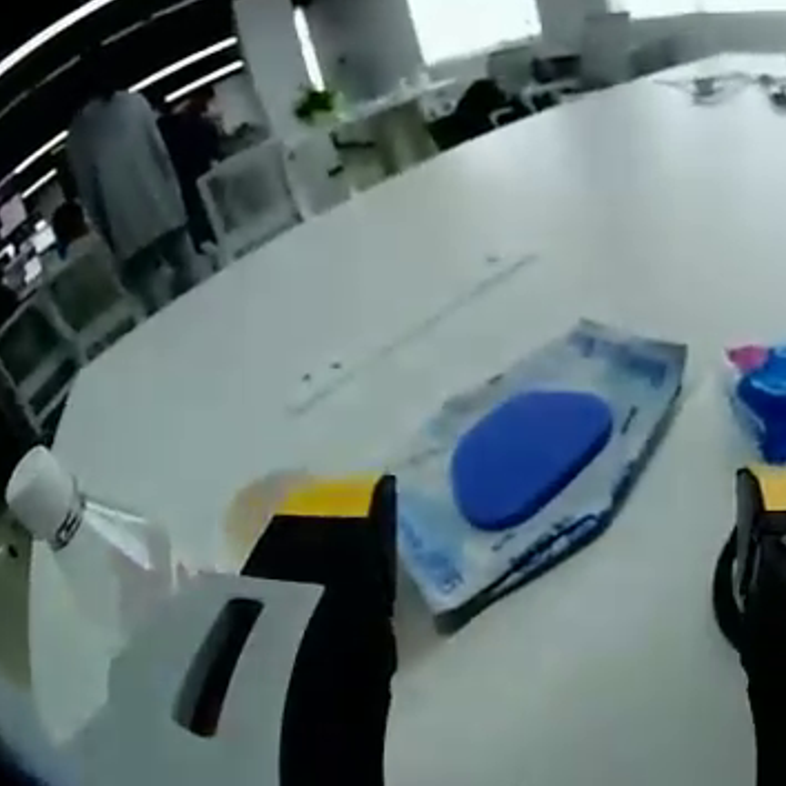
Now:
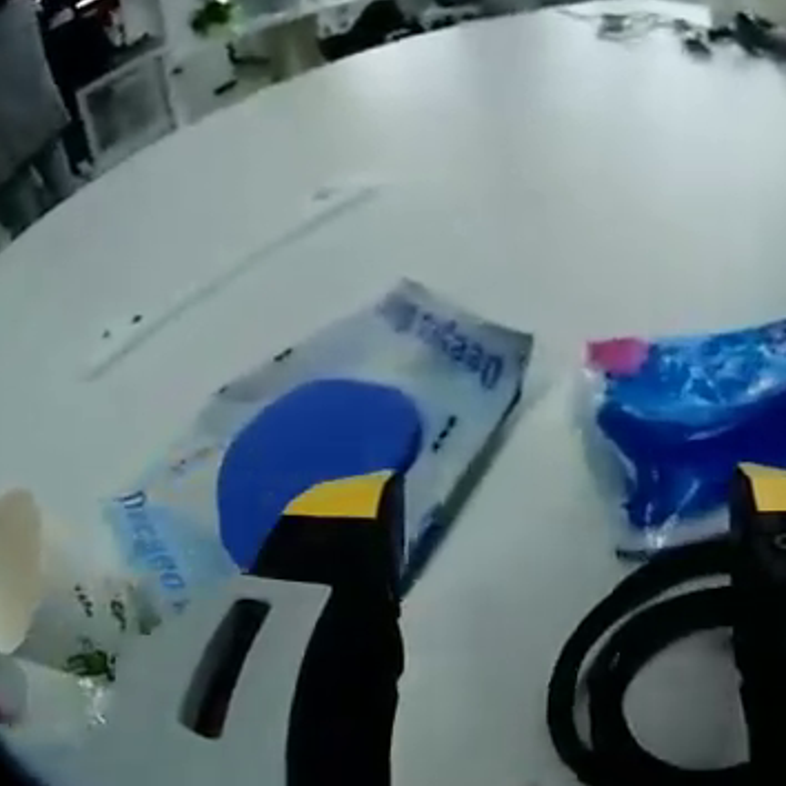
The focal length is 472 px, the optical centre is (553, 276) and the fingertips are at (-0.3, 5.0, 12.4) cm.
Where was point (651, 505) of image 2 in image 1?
[777, 449]
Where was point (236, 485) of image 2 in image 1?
[469, 470]
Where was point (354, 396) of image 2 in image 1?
[557, 401]
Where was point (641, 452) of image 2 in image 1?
[769, 414]
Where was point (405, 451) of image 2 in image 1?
[600, 435]
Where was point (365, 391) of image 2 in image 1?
[566, 397]
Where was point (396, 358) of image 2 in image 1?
[588, 374]
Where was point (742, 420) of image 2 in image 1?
out of view
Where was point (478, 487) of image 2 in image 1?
[659, 447]
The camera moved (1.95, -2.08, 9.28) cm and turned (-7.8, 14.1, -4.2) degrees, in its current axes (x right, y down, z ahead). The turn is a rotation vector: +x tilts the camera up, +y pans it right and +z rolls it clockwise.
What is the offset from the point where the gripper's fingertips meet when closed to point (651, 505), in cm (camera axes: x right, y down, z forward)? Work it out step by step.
In image 1: (777, 449)
Lens distortion: noticeable, but triangulation still works here
Without the rotation = (777, 449) rotated by (7.8, -14.1, 4.2) degrees = (632, 379)
Disparity in y = 379 - 505 = -126 px
Pixels from centre = 379 - 276 = 103 px
Depth = (focal length · move down - pixels from centre · move ahead) / disparity = (472 · (-2.08) - 103 · 9.28) / (-126) = (-981.76 - 955.84) / (-126) = -1937.6 / (-126) = 15.4 cm
Right of the camera ≈ 3.5 cm
Down from the camera ≈ 8.2 cm
From the fingertips = (right, down, depth) - fingertips = (3.5, 8.2, 15.4) - (-0.3, 5.0, 12.4) = (3.8, 3.2, 3.0) cm
Would the fingertips close on that exact spot? no
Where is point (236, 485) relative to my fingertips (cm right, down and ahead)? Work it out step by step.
In image 1: (469, 470)
Lens distortion: too large to triangulate
Depth by eye ≈ 15.6 cm
Right of the camera ≈ -13.8 cm
Down from the camera ≈ 9.1 cm
From the fingertips = (right, down, depth) - fingertips = (-13.8, 9.1, 15.6) - (-0.3, 5.0, 12.4) = (-13.5, 4.1, 3.2) cm
Would the fingertips close on that exact spot? no
